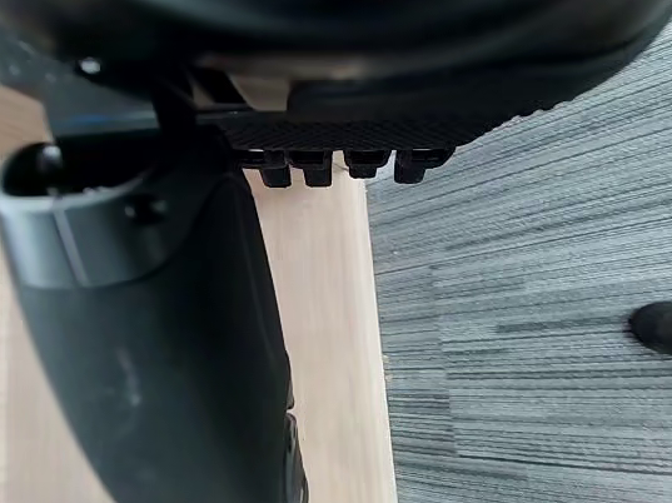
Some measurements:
Which of point (655, 13) and point (556, 436) is at the greater distance from the camera?
point (556, 436)
From this vantage point, how far off is point (506, 258) in mm? A rough figure will do.
577 mm
dist point (506, 258) to point (573, 369) in mm? A rough figure will do.
180 mm
